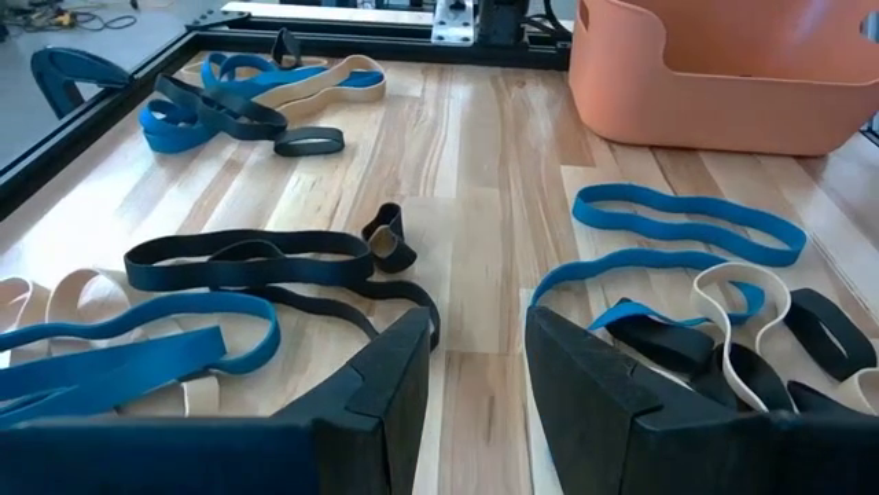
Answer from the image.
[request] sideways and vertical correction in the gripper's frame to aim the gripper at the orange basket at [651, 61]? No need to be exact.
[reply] 15 cm to the right and 8 cm up
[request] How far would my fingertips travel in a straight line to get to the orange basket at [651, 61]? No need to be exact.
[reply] 33 cm
